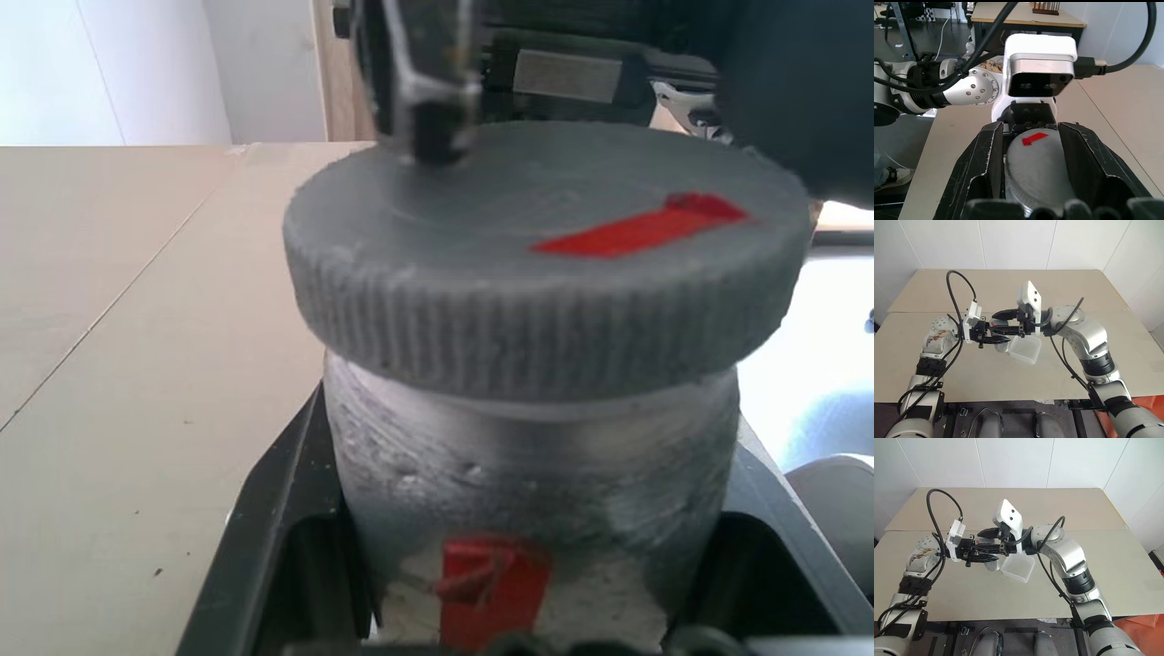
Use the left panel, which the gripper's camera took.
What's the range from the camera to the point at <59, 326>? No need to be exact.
Around 35 centimeters

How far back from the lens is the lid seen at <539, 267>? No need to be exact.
Around 5 centimeters

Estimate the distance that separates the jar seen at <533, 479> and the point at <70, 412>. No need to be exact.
Around 31 centimeters

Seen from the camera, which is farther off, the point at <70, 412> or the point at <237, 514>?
The point at <70, 412>

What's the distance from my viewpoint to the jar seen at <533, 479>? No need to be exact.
Around 6 centimeters

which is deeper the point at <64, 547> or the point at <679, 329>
The point at <64, 547>

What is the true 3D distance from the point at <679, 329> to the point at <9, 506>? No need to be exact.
Around 29 centimeters

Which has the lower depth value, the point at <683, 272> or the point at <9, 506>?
The point at <683, 272>

